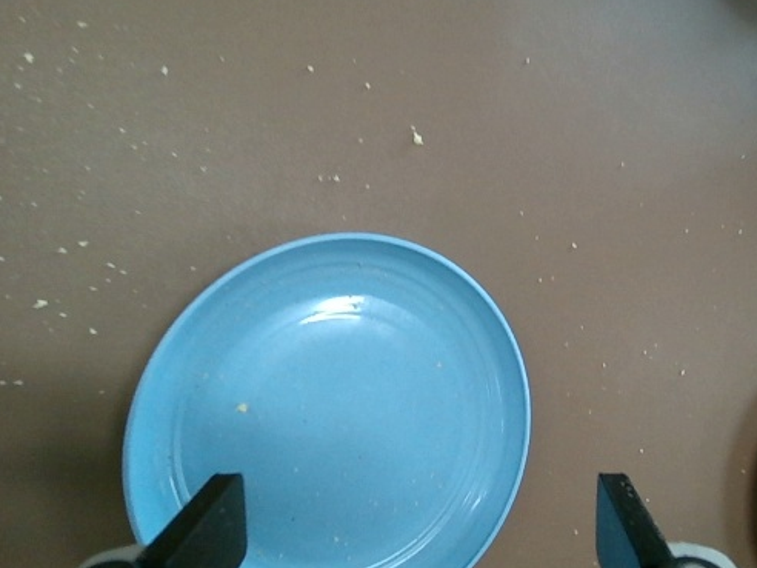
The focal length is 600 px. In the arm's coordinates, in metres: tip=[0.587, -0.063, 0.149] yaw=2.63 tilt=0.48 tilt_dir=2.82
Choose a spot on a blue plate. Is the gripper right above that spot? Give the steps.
Blue plate: at (343, 370)
Going straight down, the gripper lands at: (306, 388)
Error right in the picture ≈ 0.019 m
Error up in the picture ≈ 0.007 m
Picture right, in the arm's axes = (cos(yaw), sin(yaw)) = (cos(2.63), sin(2.63)) = (-0.872, 0.490)
Picture up, in the arm's axes = (-sin(yaw), cos(yaw)) = (-0.490, -0.872)
Move = error right × picture right + error up × picture up = 0.019 × (-0.872, 0.490) + 0.007 × (-0.490, -0.872) = (-0.020, 0.003) m
Goal = tip + move = (0.587, -0.063) + (-0.020, 0.003) = (0.567, -0.060) m
Distance to move = √((-0.020)² + 0.003²) = 0.02022 m
Lined up (within 0.02 m)? 0.02022 ≥ 0.02, so no
